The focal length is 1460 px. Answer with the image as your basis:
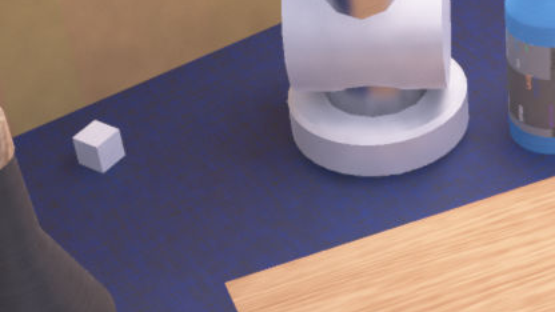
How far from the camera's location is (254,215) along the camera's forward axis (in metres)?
0.996

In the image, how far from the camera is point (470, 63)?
43.49 inches

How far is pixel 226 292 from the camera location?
93.9 cm

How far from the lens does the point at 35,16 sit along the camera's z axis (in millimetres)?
1061

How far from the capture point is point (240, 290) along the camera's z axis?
3.081ft

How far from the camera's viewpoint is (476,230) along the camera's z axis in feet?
3.132

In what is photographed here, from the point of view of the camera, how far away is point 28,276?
0.624 meters

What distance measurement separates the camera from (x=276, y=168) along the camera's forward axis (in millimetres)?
1033

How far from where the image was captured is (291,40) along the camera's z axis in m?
0.967
